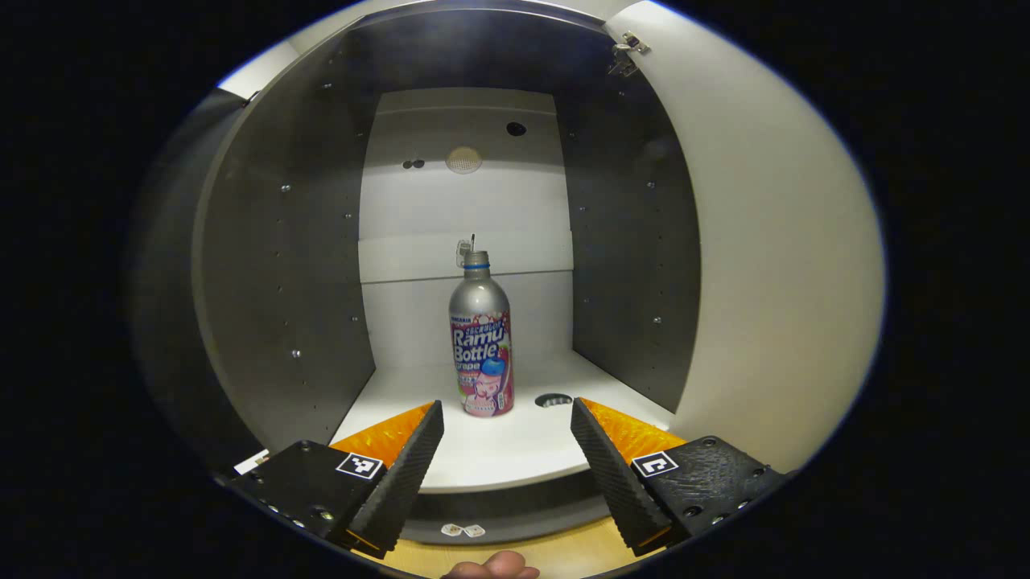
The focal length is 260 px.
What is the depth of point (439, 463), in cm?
16.1
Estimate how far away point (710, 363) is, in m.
0.158
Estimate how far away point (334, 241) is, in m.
0.249
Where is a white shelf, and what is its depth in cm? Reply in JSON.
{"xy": [499, 454], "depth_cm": 17.6}
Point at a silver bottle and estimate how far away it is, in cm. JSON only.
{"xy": [481, 346], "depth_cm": 22.6}
